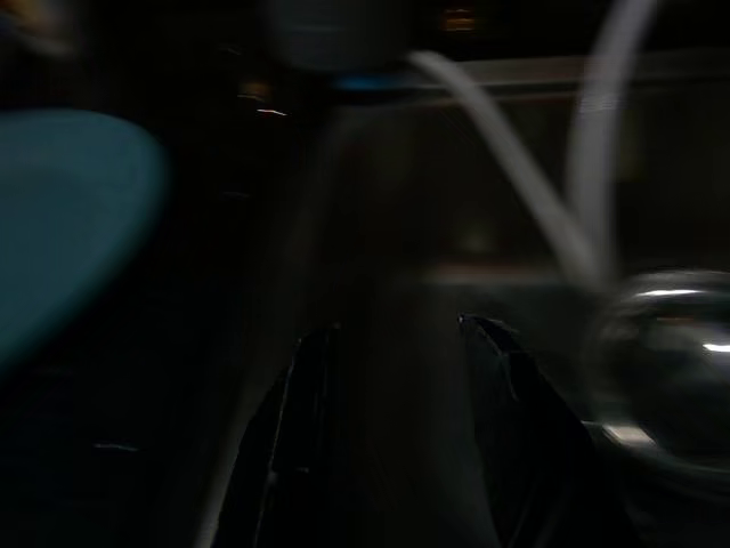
**Question:** What distance separates point column 527, row 505 from the camera?
**Answer:** 0.070m

**Question:** Where along the depth axis is point column 471, row 380, counting from the camera?
**Answer:** 0.093m

**Question:** From where the camera is, is point column 307, row 62 the more distant one compared to point column 416, row 137? Reply YES or NO.
**Answer:** NO

**Question:** distance camera point column 494, row 365
**Answer:** 0.090m

**Question:** Depth reading at point column 426, row 137?
**Answer:** 0.338m

**Question:** Need depth of point column 467, row 346 from the camera.
**Answer:** 0.102m

**Question:** Find the real distance, not the image one, between point column 527, row 505 and point column 467, row 346.
**Answer:** 0.037m

